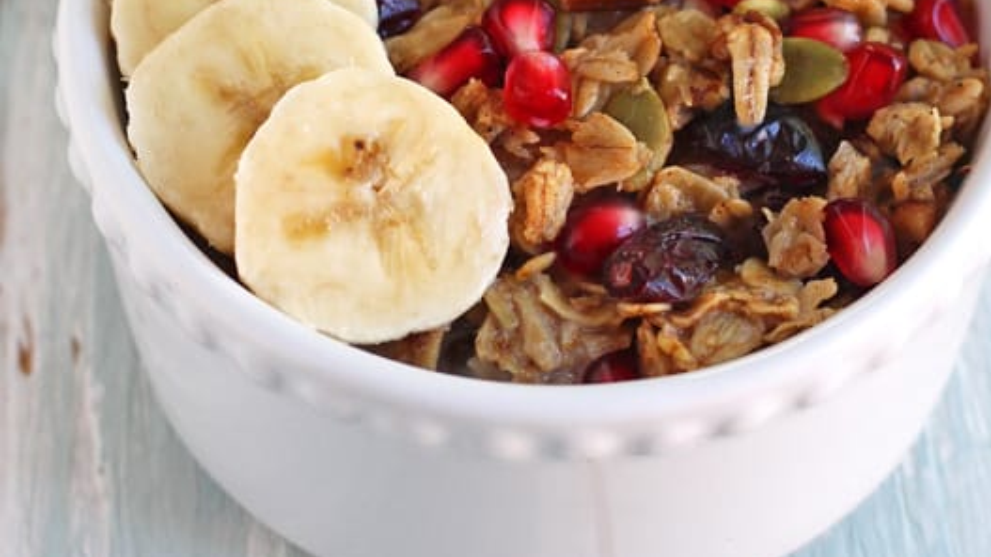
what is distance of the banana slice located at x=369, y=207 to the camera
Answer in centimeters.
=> About 34.6 cm.
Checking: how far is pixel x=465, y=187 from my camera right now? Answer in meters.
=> About 0.347 m.
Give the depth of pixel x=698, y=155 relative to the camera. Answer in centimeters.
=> About 36.3 cm.
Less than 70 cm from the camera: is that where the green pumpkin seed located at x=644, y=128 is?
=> Yes.
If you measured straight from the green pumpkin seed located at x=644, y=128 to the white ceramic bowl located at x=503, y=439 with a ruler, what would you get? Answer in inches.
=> About 1.7 in.
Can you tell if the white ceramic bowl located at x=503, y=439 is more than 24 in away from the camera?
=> No.
